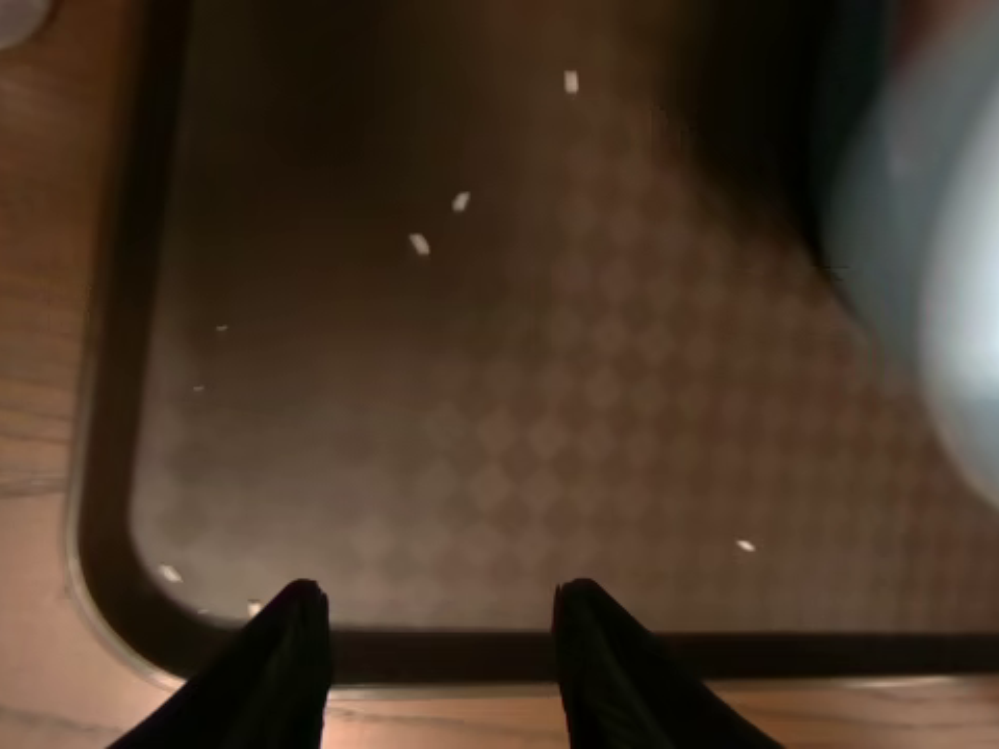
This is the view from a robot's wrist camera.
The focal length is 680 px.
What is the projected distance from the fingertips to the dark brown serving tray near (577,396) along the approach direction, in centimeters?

12.2 cm.

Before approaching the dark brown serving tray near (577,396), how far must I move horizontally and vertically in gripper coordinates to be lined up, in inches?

Right: 1.8 in, then down: 1.2 in.

